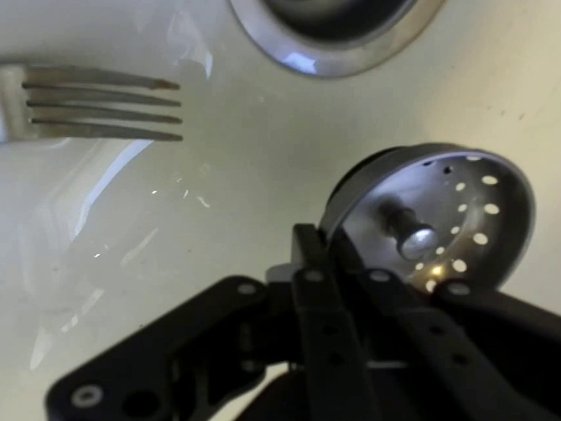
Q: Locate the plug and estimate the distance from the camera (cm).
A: (487, 214), 18.5cm
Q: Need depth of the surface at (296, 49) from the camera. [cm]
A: It's roughly 19.6cm from the lens.
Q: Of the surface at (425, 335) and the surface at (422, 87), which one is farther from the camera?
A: The surface at (422, 87) is farther.
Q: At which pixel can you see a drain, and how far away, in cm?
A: (330, 51), 20.3cm
